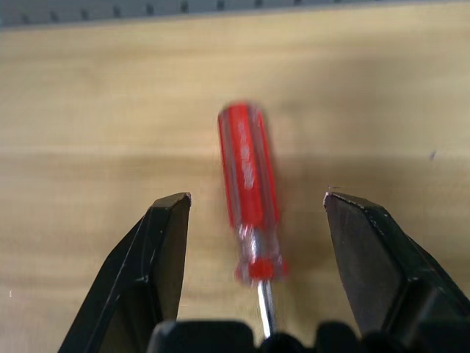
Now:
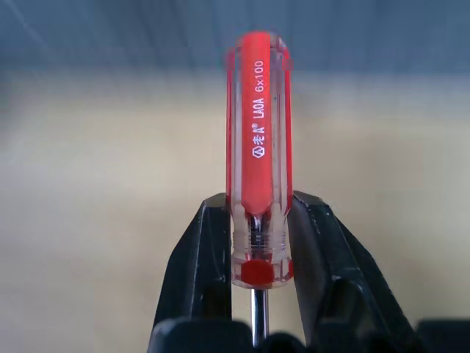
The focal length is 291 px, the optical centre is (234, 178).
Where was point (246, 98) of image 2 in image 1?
moved
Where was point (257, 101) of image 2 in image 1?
moved
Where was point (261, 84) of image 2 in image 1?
moved
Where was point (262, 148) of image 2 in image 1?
moved
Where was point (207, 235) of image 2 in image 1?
on the gripper
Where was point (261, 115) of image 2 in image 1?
moved
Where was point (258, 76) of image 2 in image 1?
moved
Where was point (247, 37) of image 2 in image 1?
moved
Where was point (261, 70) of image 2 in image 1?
moved
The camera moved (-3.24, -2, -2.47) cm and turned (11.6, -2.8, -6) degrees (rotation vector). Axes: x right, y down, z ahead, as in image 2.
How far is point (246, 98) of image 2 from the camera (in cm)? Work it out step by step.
Match in image 1: it moved, so can't triangulate
Depth ≈ 10.4 cm
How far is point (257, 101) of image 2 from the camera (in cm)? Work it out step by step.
Match in image 1: it moved, so can't triangulate
Depth ≈ 10.2 cm
